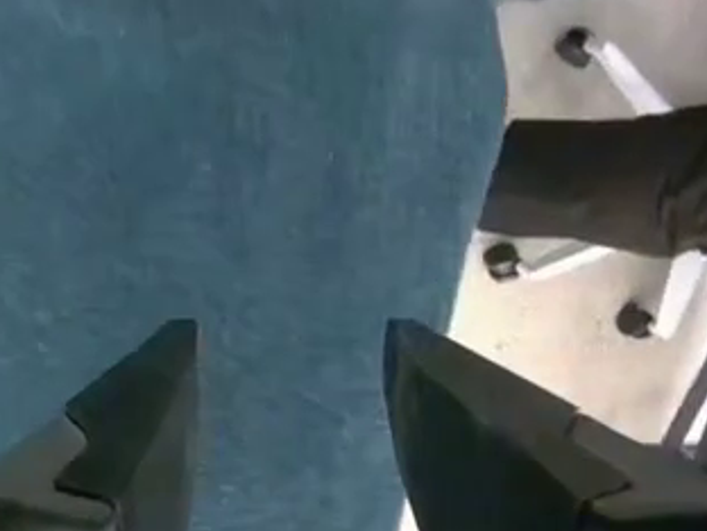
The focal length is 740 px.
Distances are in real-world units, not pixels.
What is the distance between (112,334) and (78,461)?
9.1 centimetres

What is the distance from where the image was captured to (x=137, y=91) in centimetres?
14.1

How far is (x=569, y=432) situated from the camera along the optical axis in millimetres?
73

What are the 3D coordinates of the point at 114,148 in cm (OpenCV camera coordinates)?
(-4.8, -2.4, 14.2)

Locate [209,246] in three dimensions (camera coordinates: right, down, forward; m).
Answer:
(-0.030, -0.004, 0.151)

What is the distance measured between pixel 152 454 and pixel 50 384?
8.9 centimetres

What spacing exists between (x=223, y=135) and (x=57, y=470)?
0.322 ft

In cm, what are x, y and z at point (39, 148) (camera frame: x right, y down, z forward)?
(-6.3, -2.3, 13.8)

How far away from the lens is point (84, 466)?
60 mm

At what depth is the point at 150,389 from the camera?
7.6cm

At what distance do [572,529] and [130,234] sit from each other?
108 mm

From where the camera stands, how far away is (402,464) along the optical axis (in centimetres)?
9.9

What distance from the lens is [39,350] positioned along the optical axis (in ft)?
0.475

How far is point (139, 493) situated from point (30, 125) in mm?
97

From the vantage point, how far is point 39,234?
0.141 meters

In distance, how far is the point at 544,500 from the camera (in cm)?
6.6

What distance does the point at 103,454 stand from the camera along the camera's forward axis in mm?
63

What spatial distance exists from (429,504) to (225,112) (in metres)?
0.088
